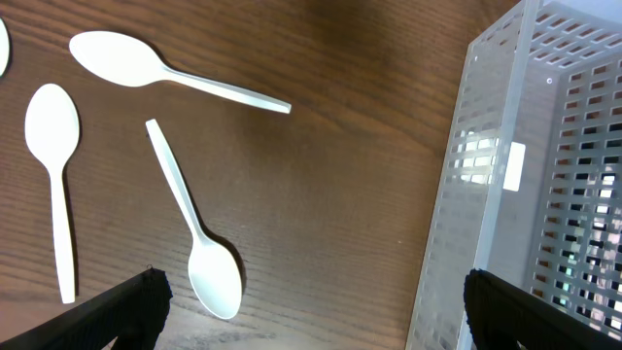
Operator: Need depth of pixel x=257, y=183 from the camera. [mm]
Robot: 268
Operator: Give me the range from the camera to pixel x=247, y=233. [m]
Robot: 0.266
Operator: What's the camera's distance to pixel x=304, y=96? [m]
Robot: 0.274
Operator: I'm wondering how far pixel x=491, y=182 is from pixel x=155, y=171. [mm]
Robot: 250
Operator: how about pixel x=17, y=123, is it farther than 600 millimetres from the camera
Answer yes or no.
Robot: No
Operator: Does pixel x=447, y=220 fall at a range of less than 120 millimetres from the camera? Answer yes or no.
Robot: No
